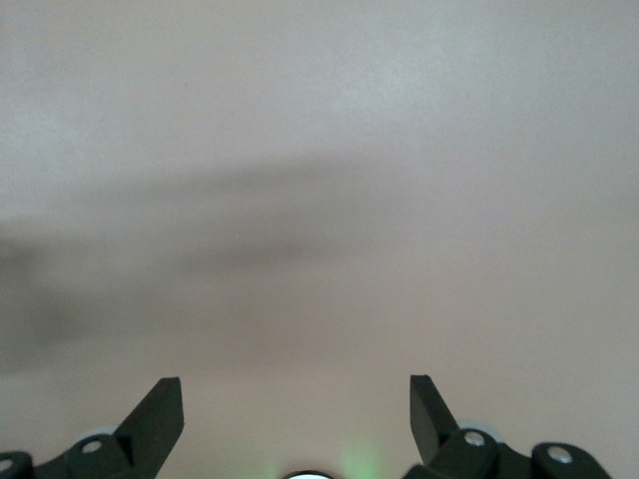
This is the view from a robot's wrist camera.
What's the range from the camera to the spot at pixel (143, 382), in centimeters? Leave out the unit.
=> 65.0
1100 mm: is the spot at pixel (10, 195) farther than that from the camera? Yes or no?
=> no
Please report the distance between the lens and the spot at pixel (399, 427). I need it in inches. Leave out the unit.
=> 26.2
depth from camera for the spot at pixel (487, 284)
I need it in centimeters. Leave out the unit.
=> 58.1
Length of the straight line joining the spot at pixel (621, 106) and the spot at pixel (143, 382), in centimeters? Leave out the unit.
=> 82.4
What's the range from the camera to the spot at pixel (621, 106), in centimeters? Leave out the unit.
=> 50.2
